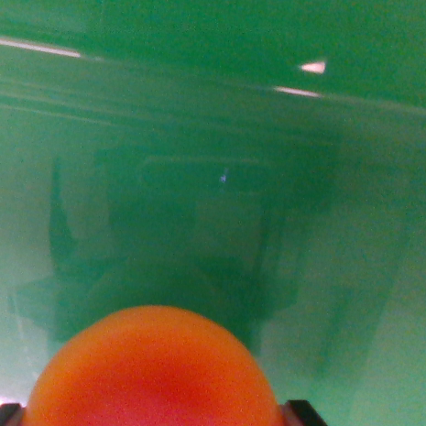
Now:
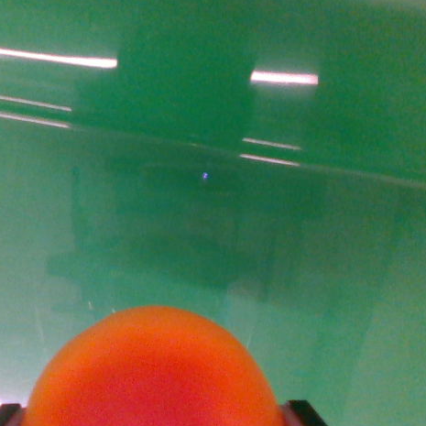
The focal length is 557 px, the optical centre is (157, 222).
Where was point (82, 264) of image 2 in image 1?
[79, 238]
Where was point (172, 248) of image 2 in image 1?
[198, 220]
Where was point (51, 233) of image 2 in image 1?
[38, 196]
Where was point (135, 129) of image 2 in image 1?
[152, 58]
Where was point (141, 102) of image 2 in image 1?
[161, 21]
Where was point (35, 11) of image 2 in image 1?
out of view
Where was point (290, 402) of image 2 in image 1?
on the gripper
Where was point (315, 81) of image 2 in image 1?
out of view
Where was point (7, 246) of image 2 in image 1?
out of view
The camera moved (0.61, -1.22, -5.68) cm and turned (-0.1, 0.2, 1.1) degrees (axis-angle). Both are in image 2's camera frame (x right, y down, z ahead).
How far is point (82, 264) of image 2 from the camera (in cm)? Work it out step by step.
Same point in image 1: (79, 238)
Lens distortion: small
Without the rotation = (79, 238) rotated by (0.1, -0.2, -1.1) degrees = (77, 239)
Parallax in y = 239 - 264 = -25 px
Pixels from centre = 239 - 222 = 17 px
Depth = (focal length · move down - pixels from centre · move ahead) / parallax = (557 · (-1.22) - 17 · (-5.68)) / (-25) = (-679.54 - (-96.56)) / (-25) = -582.98 / (-25) = 23.3 cm
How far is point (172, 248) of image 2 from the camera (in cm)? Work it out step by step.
Same point in image 1: (198, 220)
Lens distortion: small
Without the rotation = (198, 220) rotated by (0.1, -0.2, -1.1) degrees = (196, 218)
Parallax in y = 218 - 248 = -30 px
Pixels from centre = 218 - 222 = -4 px
Depth = (focal length · move down - pixels from centre · move ahead) / parallax = (557 · (-1.22) - (-4) · (-5.68)) / (-30) = (-679.54 - 22.72) / (-30) = -702.26 / (-30) = 23.4 cm
